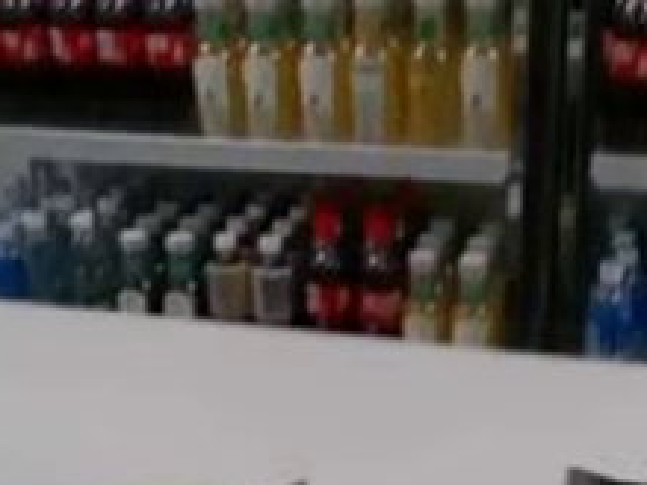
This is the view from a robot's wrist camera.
> Need depth of the surface at (125, 63) from the camera. [m]
1.38
> quick q: the surface at (87, 184) under 3 m from the cam? Return a boolean.
true
> Measured from the camera, is the surface at (601, 273) farther than the surface at (465, 190)? Return a boolean.
false
> What's the camera's distance to the surface at (214, 306)? [m]
1.43
